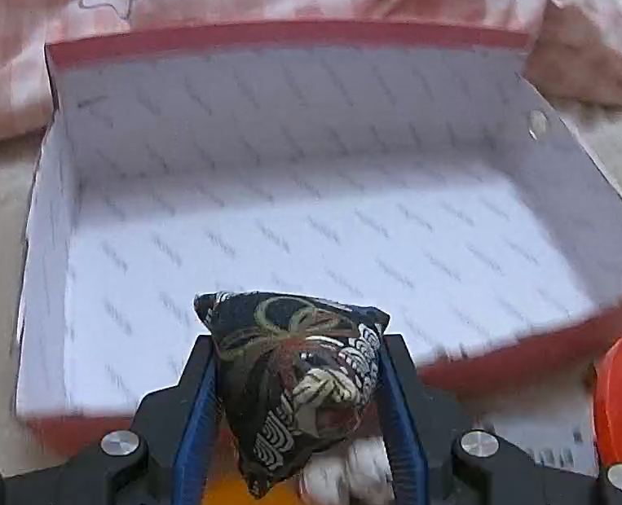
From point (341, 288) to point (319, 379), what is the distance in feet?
0.494

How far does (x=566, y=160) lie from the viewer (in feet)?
0.858

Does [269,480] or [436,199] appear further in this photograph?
[436,199]

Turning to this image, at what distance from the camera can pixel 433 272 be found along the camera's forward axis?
0.251m

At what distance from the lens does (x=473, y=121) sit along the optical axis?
30.6 centimetres

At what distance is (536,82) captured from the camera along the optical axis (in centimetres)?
39.7

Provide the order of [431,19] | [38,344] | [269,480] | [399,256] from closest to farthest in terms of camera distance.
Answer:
[269,480] → [38,344] → [399,256] → [431,19]

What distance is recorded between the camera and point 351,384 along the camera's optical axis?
0.293 feet

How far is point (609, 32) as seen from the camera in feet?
1.120

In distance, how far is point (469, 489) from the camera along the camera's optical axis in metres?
0.075

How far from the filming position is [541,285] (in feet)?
0.827

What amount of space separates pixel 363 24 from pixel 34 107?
0.204 metres

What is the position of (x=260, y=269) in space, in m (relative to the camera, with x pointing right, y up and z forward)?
(-0.024, -0.008, 0.241)

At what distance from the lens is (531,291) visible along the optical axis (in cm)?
24.8

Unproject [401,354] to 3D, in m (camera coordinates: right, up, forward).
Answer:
(0.020, -0.023, 0.109)

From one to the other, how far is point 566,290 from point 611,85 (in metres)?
0.254

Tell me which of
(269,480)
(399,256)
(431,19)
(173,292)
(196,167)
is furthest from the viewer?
(431,19)

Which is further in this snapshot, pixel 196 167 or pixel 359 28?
pixel 196 167

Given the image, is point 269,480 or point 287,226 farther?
point 287,226

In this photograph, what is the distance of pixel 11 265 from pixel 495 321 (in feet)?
0.812

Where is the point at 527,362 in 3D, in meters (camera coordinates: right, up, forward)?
(0.090, -0.046, 0.190)

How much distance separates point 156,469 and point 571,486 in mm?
72

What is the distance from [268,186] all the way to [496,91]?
0.156 metres
